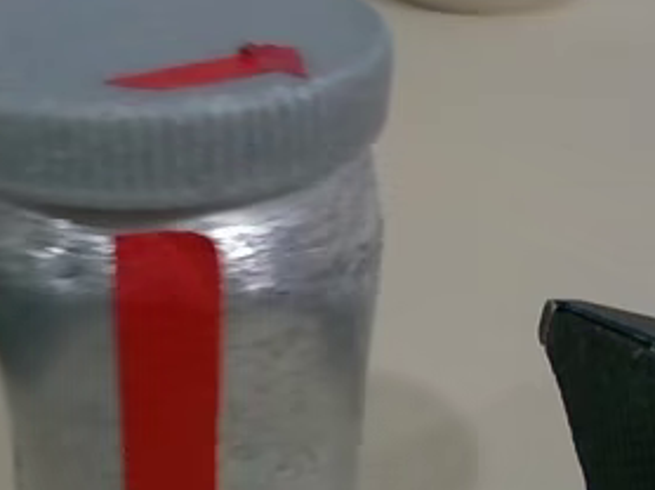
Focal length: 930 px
| the surface at <347, 408> camera distance | 11.7 centimeters. |
| the surface at <345, 130> depth estimate | 9.7 centimeters. |
| the surface at <88, 455> distance from lens | 9.0 centimeters. |
